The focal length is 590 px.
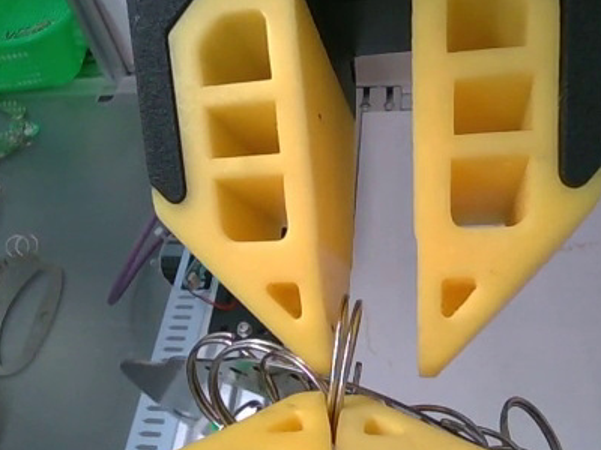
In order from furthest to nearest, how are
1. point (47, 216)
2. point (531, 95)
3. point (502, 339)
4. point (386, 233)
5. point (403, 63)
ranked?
1. point (403, 63)
2. point (47, 216)
3. point (386, 233)
4. point (502, 339)
5. point (531, 95)

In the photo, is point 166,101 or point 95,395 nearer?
point 166,101

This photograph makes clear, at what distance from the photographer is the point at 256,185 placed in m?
0.09

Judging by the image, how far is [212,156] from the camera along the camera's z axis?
3.50 inches

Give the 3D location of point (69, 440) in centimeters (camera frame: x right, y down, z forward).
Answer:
(-19.2, 18.0, 50.4)

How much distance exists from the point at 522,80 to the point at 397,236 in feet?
1.67

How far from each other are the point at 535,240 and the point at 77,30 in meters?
0.81

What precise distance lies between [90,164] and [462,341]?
686 mm

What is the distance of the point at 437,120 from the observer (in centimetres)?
7.9

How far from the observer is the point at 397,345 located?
50.9cm

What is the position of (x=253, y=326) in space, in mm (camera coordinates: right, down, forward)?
(-42, 91, 533)

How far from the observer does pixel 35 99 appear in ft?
2.65

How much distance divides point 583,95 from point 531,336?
1.515 feet

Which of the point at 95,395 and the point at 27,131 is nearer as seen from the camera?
the point at 95,395

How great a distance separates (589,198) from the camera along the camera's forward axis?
77mm

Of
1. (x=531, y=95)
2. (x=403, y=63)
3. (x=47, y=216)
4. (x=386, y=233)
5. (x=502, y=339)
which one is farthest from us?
(x=403, y=63)

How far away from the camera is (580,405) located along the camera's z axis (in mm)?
453

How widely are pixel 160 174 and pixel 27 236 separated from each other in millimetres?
624

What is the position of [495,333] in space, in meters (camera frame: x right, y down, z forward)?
(0.167, 0.093, 0.501)

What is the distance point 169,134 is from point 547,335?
0.48m

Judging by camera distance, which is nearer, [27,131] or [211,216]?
[211,216]

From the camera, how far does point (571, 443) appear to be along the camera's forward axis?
437 millimetres

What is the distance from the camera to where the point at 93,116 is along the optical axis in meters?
0.77
